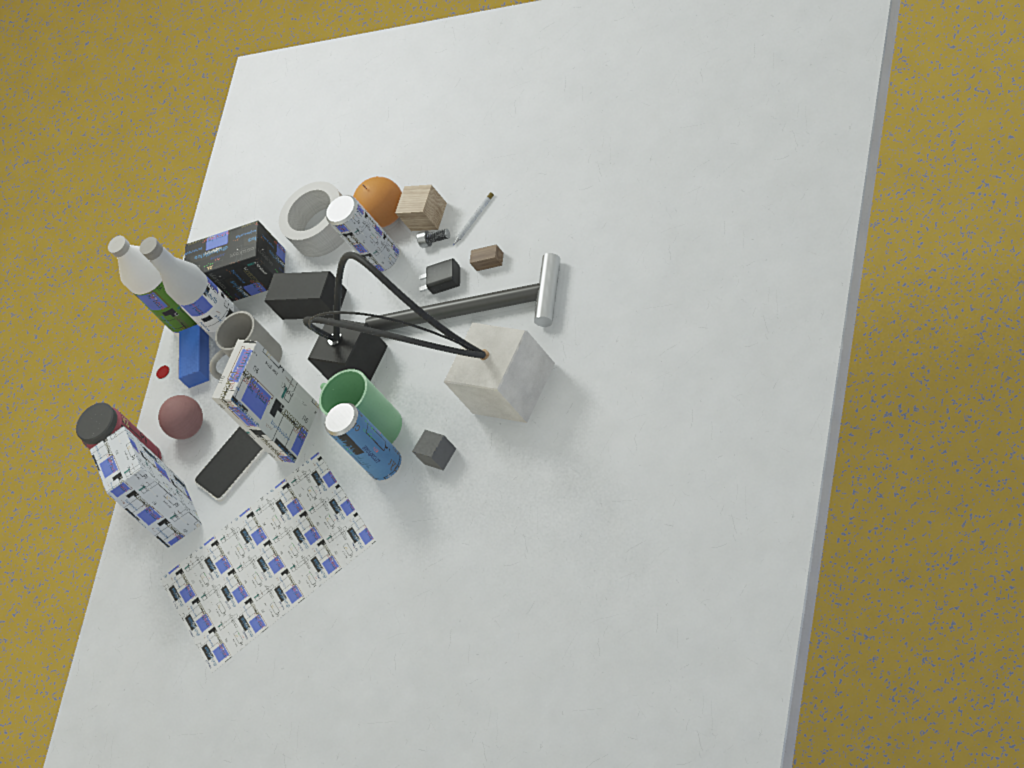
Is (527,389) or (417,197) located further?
(417,197)

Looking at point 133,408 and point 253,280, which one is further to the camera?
point 133,408

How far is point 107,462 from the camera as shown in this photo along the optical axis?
4448mm

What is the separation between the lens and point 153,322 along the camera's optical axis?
239.78 inches

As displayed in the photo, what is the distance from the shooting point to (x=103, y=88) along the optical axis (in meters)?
6.555

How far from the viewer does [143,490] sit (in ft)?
14.559

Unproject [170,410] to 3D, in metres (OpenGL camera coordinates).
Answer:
(-0.505, -0.039, -4.588)

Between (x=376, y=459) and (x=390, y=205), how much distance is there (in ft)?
1.505

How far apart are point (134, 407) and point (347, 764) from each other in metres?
1.953

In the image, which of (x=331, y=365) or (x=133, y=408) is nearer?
(x=331, y=365)

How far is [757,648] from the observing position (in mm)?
3944

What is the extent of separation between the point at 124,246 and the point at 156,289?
8.9cm

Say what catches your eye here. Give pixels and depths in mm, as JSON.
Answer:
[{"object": "pen", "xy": [474, 217], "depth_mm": 4589}, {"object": "block", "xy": [193, 356], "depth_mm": 4680}]

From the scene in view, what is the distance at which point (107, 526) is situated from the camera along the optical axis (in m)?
5.847

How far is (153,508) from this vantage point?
446.8cm

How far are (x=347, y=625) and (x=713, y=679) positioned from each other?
59.2 centimetres

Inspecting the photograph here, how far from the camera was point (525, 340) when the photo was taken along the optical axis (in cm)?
430.3

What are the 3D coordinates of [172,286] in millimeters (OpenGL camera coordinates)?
(-502, 144, -4593)
